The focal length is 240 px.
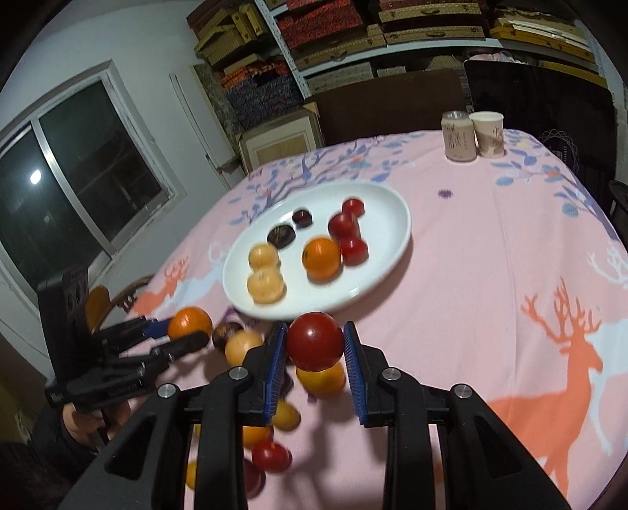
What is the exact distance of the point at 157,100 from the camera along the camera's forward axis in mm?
987

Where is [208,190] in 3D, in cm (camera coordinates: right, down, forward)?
(-72.4, -51.7, 145.7)

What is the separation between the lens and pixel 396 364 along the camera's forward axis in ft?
0.599

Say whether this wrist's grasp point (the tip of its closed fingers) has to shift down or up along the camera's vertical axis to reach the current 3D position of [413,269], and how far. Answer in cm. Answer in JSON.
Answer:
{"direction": "up", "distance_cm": 3.4}

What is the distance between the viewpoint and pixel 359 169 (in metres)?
0.474

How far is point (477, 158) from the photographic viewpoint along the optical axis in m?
0.359

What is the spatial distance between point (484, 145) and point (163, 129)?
1.603 metres

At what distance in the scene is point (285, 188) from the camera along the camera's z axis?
52.8 cm

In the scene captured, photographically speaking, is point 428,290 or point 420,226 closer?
point 428,290

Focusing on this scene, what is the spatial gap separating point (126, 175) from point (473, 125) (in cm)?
165.5

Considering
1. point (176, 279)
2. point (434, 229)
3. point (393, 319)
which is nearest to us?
point (393, 319)

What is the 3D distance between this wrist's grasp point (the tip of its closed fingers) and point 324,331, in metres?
0.021

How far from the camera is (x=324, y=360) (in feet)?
0.352

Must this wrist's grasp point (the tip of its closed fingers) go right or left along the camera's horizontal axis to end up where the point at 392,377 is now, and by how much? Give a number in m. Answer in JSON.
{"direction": "right", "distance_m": 0.025}

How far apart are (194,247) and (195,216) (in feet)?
3.571

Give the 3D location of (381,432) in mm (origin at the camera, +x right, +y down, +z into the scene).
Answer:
(49, 124, 146)

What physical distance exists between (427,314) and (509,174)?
310 mm

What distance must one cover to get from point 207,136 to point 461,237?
5.512 ft

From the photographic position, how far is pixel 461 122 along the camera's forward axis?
0.315 meters

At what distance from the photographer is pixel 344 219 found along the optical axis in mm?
286

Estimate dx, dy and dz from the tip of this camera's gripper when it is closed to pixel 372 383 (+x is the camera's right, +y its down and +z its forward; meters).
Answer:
(0.018, 0.003, -0.056)

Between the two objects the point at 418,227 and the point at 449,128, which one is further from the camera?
the point at 449,128

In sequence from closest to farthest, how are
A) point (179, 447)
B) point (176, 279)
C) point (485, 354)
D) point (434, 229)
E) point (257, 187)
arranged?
point (179, 447)
point (485, 354)
point (434, 229)
point (176, 279)
point (257, 187)

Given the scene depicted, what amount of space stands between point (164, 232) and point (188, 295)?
45.38 inches

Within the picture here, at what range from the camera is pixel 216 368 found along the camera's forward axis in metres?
0.246

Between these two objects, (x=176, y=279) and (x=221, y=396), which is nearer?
(x=221, y=396)

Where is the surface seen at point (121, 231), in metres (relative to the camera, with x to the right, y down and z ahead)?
(-1.129, -0.211, 1.051)
